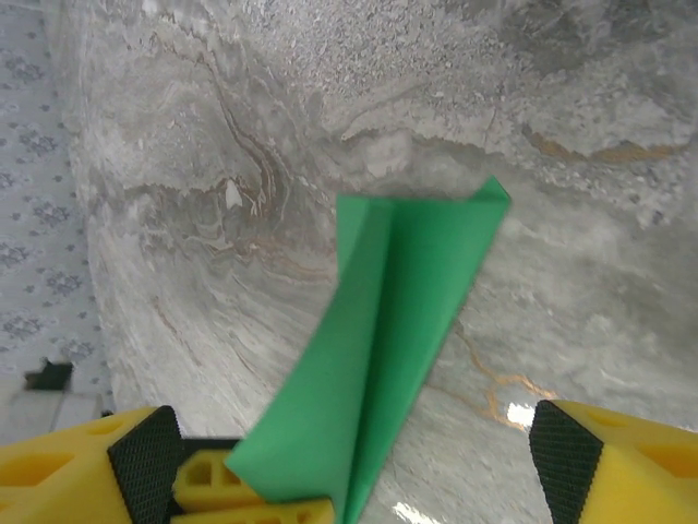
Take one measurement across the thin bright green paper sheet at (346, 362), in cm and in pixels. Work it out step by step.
Real size ≈ 12.8 cm
Opposite edges: (280, 502), (424, 200)
Size in the image = √((424 − 280)² + (502 − 200)²) = 335 px
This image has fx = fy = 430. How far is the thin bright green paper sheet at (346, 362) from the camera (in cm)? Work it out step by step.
Depth = focal length × real size ÷ size in the image = 430 × 12.8 ÷ 335 = 16.4 cm
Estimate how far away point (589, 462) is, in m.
0.072
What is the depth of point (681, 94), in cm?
9.5
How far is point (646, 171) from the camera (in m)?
0.102
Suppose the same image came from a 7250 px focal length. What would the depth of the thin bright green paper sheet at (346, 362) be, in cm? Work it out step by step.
Depth = focal length × real size ÷ size in the image = 7250 × 12.8 ÷ 335 = 277.0 cm
